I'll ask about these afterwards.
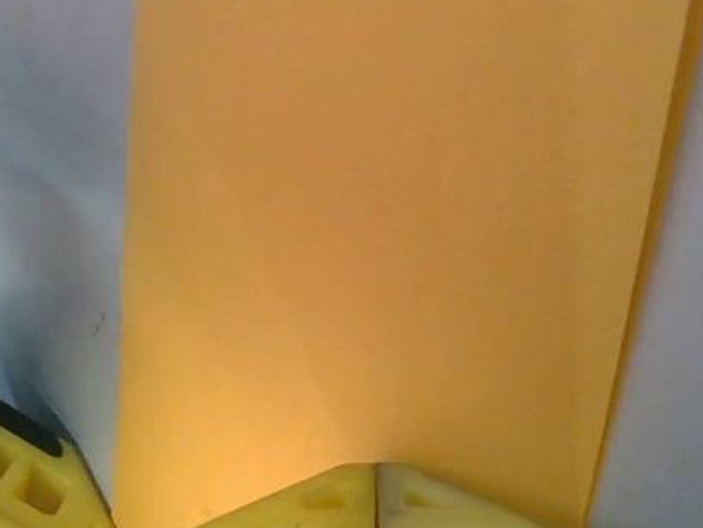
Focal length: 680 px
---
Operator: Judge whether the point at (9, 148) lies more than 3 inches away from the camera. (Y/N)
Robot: Y
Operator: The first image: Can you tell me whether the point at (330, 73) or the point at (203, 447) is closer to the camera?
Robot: Comparing the point at (330, 73) with the point at (203, 447), the nearer to the camera is the point at (330, 73).
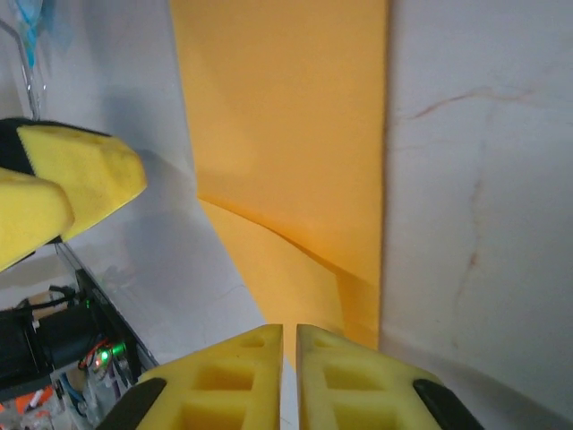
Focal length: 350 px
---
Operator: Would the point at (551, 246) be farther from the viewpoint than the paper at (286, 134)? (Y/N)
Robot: N
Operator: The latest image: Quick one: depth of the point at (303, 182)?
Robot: The camera sees the point at (303, 182) at a depth of 4.4 inches.
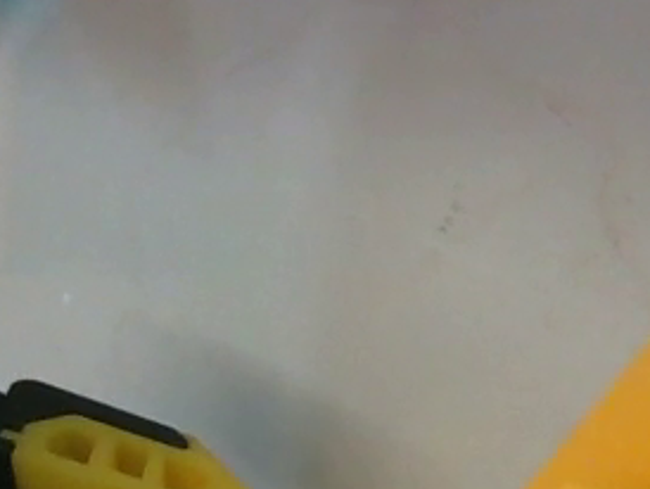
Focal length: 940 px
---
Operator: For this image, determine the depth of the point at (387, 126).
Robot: Relative to the camera, the point at (387, 126) sits at a depth of 8.1 inches.
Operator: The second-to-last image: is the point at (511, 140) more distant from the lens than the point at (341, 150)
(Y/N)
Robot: N
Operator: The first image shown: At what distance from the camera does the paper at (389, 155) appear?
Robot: The range from the camera to the paper at (389, 155) is 3.7 inches.
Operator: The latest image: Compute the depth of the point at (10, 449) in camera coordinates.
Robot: Relative to the camera, the point at (10, 449) sits at a depth of 7.2 inches.
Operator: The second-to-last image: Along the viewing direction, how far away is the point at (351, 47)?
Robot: From the look of it, the point at (351, 47) is 3.4 inches from the camera.
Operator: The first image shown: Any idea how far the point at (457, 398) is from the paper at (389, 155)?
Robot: The distance of the point at (457, 398) from the paper at (389, 155) is about 1.3 inches.
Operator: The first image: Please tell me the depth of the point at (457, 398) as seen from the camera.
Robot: From where the picture was taken, the point at (457, 398) is about 3.5 inches away.
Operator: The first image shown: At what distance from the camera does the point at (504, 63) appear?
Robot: The depth at the point at (504, 63) is 3.2 inches.
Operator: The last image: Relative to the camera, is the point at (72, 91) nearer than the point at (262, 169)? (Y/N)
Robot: N
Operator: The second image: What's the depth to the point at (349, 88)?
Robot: Measured from the camera, the point at (349, 88) is 3.5 inches away.
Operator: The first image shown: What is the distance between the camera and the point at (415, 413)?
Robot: Seen from the camera, the point at (415, 413) lies at a depth of 3.7 inches.
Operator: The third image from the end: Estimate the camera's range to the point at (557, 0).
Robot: In camera coordinates, the point at (557, 0) has a depth of 3.0 inches.
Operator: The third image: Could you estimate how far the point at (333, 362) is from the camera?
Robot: In camera coordinates, the point at (333, 362) has a depth of 8.8 inches.
